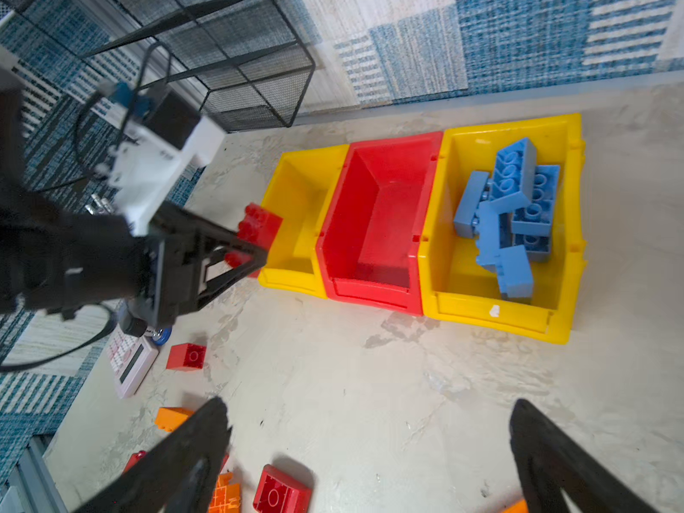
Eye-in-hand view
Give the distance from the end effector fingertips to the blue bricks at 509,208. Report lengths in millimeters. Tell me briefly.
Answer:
237 mm away.
